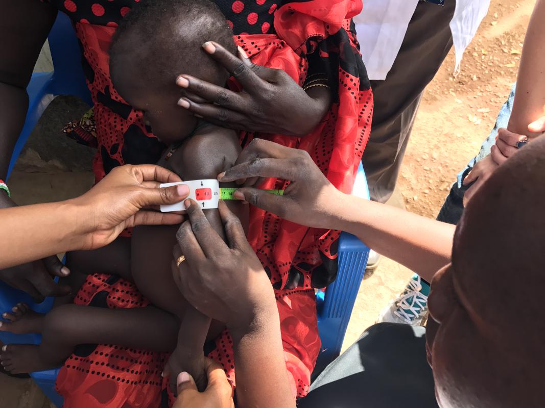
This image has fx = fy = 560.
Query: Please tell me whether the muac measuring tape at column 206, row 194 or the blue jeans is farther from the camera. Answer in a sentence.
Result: The blue jeans are more distant.
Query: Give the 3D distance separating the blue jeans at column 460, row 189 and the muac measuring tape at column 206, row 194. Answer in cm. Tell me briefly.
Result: Around 46.6 centimetres.
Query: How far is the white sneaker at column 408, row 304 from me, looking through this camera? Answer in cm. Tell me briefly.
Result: 111.7 centimetres, roughly.
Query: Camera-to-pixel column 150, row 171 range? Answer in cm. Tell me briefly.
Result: 76.3 centimetres.
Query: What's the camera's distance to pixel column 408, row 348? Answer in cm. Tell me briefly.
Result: Somewhere near 81.0 centimetres.
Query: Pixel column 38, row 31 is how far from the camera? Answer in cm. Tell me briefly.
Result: Around 81.1 centimetres.
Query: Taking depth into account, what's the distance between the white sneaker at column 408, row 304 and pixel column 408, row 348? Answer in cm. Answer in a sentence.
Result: I get 31.6 centimetres.
